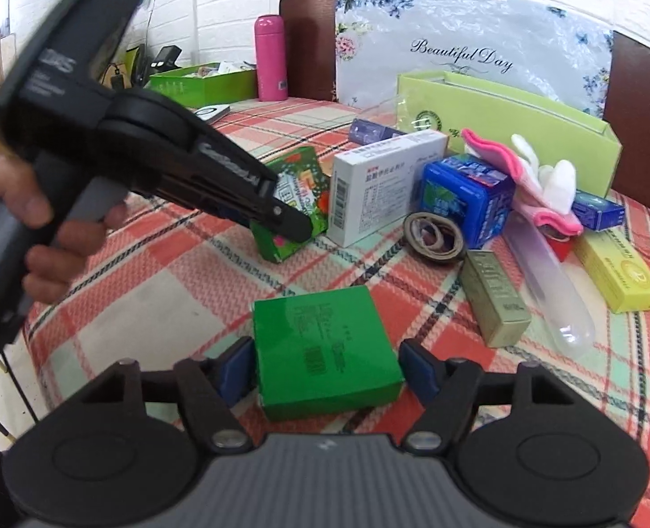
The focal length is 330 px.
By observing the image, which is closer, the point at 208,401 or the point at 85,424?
the point at 85,424

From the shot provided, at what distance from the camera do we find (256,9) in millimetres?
616

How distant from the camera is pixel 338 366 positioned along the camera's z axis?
0.119 metres

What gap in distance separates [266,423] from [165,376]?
6.3 centimetres

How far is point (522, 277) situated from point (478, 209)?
63mm

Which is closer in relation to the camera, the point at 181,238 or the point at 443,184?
the point at 443,184

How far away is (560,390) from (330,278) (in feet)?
0.503

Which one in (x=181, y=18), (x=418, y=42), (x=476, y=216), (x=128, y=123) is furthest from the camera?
(x=181, y=18)

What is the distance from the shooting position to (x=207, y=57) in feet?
2.625

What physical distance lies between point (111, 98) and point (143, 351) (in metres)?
0.130

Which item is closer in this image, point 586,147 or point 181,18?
point 586,147

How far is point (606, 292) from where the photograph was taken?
0.188 meters

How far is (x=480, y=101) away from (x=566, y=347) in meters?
0.278

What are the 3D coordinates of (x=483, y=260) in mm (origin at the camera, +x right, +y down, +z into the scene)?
(98, -2, 188)

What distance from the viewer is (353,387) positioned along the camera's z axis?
11.3cm

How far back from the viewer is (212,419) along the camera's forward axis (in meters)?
0.063

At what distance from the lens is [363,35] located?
492mm

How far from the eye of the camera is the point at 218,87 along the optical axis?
0.582m

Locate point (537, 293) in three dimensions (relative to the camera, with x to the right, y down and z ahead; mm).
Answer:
(143, 20, 190)

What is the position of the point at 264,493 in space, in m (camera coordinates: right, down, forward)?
(-0.009, 0.036, 0.042)

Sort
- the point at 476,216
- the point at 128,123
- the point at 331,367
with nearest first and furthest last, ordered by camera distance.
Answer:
the point at 128,123 < the point at 331,367 < the point at 476,216

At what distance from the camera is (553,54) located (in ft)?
1.052

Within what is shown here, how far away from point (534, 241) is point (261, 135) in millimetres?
368
